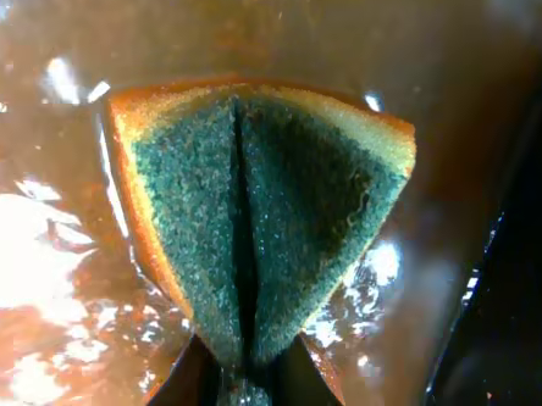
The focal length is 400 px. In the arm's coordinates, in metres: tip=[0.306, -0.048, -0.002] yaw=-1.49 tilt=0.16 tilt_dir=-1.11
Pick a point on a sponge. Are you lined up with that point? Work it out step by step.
Sponge: at (260, 222)
Where the gripper would land: (241, 305)
Offset right in the image ≈ 0.001 m
Offset up in the image ≈ 0.034 m
Image right, in the arm's axes = (cos(yaw), sin(yaw)) = (cos(-1.49), sin(-1.49)) = (0.081, -0.997)
Image up, in the arm's axes = (-sin(yaw), cos(yaw)) = (0.997, 0.081)
Move = offset right * image right + offset up * image up = 0.001 * (0.081, -0.997) + 0.034 * (0.997, 0.081) = (0.034, 0.002) m
Target = tip + move = (0.306, -0.048) + (0.034, 0.002) = (0.340, -0.046) m
Distance to move = sqrt(0.034^2 + 0.002^2) = 0.034 m
Lined up (within 0.02 m)? 0.034 >= 0.02, so no
